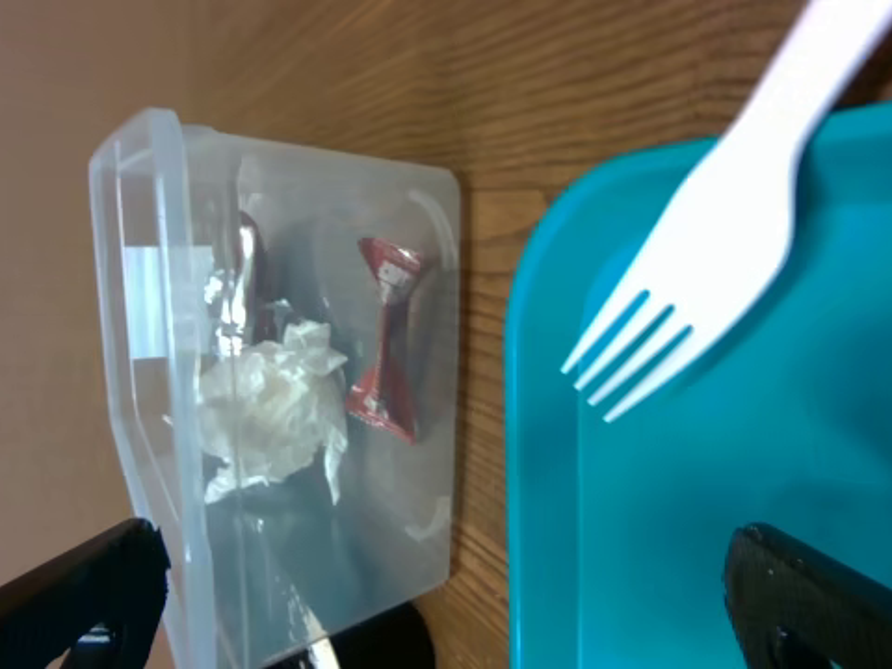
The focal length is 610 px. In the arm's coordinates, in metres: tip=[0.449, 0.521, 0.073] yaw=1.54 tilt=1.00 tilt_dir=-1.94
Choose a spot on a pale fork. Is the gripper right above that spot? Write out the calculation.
Pale fork: pixel (707, 262)
Where the gripper would land: (723, 459)
Error right in the picture ≈ 0.006 m (measured in the arm's xy plane; from this camera angle, the point appears left of the landing spot)
Error up in the picture ≈ 0.044 m
Picture right, in the arm's axes = (cos(yaw), sin(yaw)) = (cos(1.54), sin(1.54)) = (0.031, 1.000)
Picture up, in the arm's axes = (-sin(yaw), cos(yaw)) = (-1.000, 0.031)
Move = error right · picture right + error up · picture up = 0.006 · (0.031, 1.000) + 0.044 · (-1.000, 0.031) = (-0.044, 0.007) m
New position = tip + move = (0.449, 0.521) + (-0.044, 0.007) = (0.405, 0.528) m
Distance to move = √((-0.044)² + 0.007²) = 0.045 m
Lined up (within 0.02 m)? 0.045 ≥ 0.02, so no
